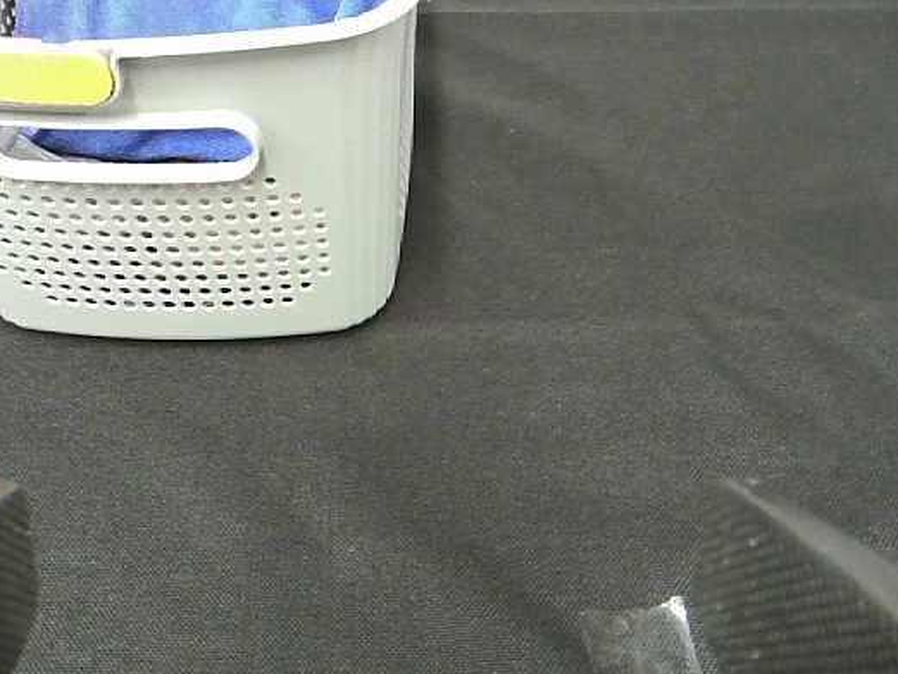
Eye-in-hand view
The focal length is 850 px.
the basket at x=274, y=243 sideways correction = 0.042 metres left
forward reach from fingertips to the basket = 0.305 metres
